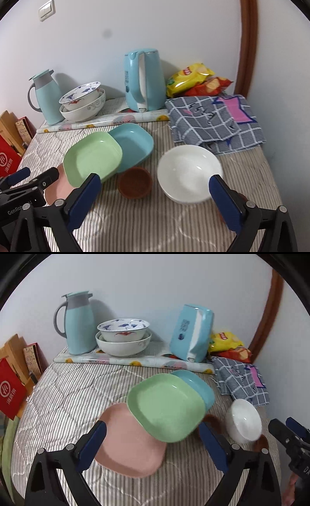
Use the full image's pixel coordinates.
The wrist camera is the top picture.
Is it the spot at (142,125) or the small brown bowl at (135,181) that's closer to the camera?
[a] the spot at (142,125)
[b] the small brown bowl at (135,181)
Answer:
[b]
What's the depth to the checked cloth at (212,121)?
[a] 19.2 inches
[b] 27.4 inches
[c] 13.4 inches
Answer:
[c]
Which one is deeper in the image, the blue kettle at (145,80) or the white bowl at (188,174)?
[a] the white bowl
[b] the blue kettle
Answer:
[b]
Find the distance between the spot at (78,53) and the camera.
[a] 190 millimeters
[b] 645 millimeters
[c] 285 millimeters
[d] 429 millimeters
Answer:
[d]
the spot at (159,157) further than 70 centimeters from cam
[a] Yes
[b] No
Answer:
[b]
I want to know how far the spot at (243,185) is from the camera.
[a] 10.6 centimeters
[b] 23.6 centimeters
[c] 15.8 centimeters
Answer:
[b]
